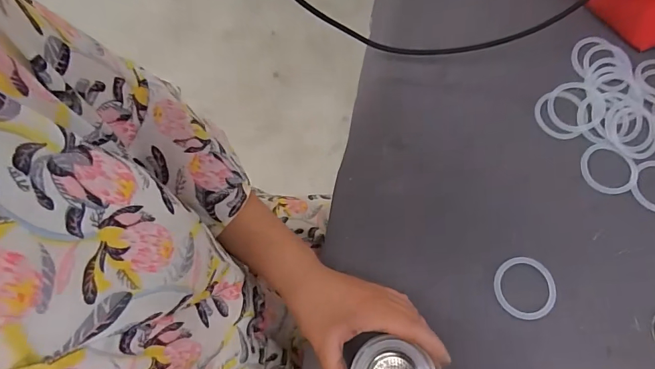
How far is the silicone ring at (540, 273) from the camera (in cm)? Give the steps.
Edges: (524, 256), (524, 321)
Real span ≈ 6.2 cm
Span in the image = 321 − 256 = 65 px
Focal length ≈ 390 px
Distance from the camera = focal length × real span / span in the image = 390 × 6.2 / 65 = 37.2 cm
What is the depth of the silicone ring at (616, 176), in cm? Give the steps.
Edges: (580, 168), (635, 168)
Real span ≈ 5.9 cm
Span in the image = 635 − 580 = 55 px
Distance from the camera = focal length × real span / span in the image = 390 × 5.9 / 55 = 41.8 cm
